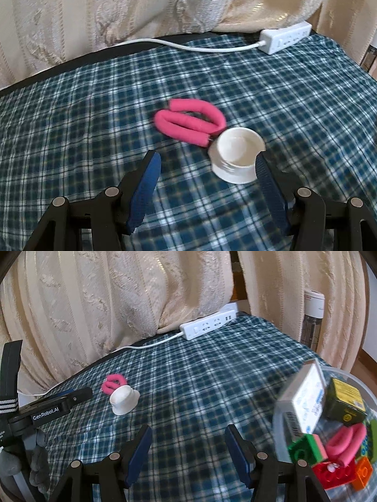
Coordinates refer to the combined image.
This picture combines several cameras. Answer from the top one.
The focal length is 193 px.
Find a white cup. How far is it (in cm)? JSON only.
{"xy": [236, 156], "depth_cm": 18.6}
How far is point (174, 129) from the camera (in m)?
0.212
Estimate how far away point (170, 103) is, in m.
0.224
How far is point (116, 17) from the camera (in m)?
0.308
